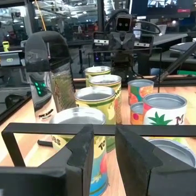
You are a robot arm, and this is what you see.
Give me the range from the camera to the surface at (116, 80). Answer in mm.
Approx. 348 mm
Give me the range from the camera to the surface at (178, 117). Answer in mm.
Approx. 262 mm
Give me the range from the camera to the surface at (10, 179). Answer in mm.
Approx. 34 mm
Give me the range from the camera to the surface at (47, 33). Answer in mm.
Approx. 359 mm
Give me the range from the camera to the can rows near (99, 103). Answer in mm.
Approx. 269 mm
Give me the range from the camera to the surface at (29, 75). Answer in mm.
Approx. 345 mm
